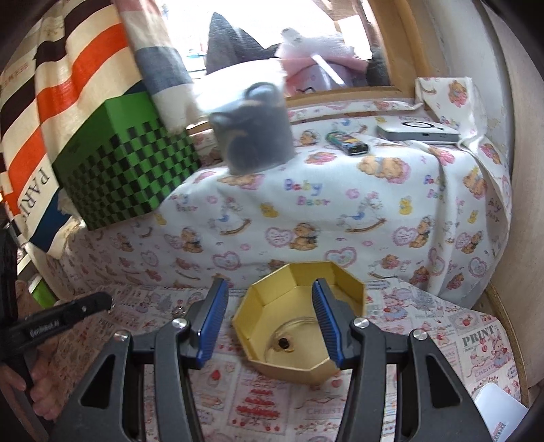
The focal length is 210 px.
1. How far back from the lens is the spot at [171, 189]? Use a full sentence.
The spot at [171, 189] lies at roughly 22.6 cm from the camera.
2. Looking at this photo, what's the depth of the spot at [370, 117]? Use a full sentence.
Looking through the camera, the spot at [370, 117] is about 22.0 cm away.
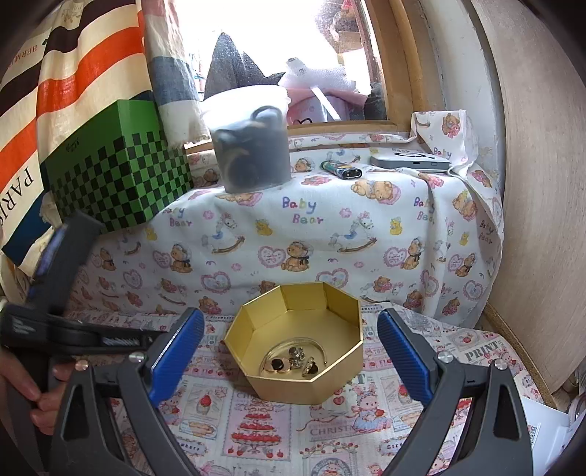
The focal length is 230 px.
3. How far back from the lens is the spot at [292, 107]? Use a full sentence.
The spot at [292, 107] lies at roughly 33.7 cm from the camera.
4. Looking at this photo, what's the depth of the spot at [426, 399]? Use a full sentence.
Looking through the camera, the spot at [426, 399] is about 5.3 cm away.
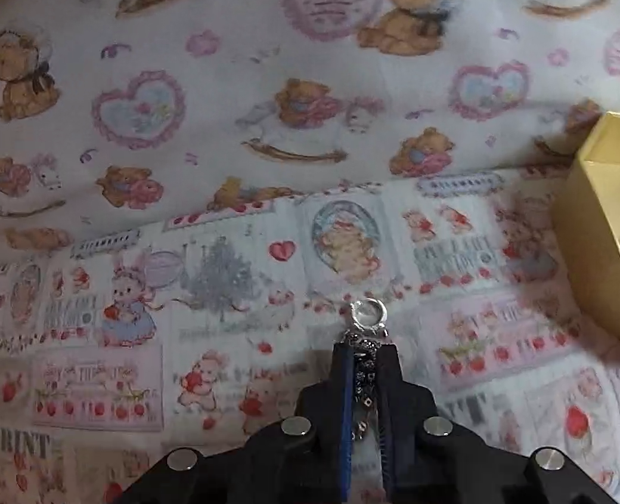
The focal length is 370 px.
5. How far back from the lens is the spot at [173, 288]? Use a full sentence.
The spot at [173, 288] lies at roughly 14.6 cm from the camera.
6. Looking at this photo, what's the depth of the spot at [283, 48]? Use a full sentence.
Looking through the camera, the spot at [283, 48] is about 10.3 cm away.
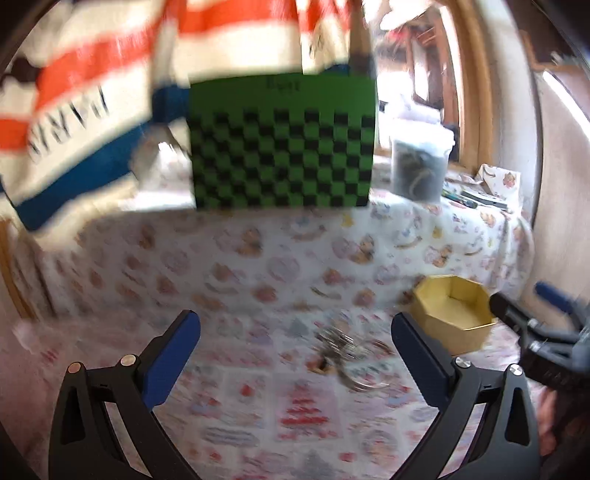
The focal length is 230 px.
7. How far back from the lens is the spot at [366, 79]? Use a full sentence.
The spot at [366, 79] lies at roughly 16.0 cm from the camera.
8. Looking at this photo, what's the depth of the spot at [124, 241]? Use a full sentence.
Looking through the camera, the spot at [124, 241] is about 23.2 cm away.
